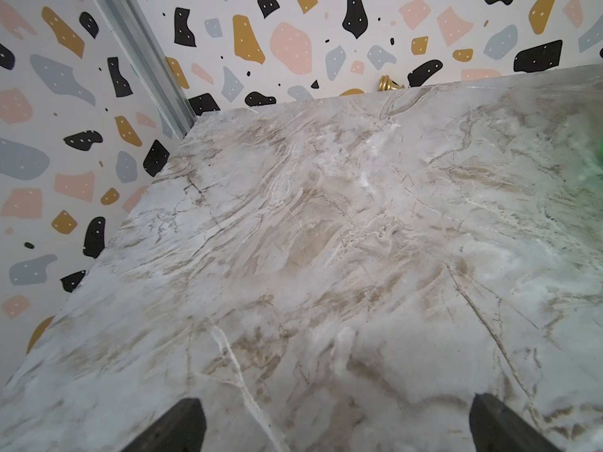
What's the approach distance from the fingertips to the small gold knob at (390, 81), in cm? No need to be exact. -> 39 cm
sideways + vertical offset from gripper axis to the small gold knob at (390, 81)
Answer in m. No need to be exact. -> Right 0.07 m; up 0.11 m
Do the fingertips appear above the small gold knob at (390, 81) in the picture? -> No
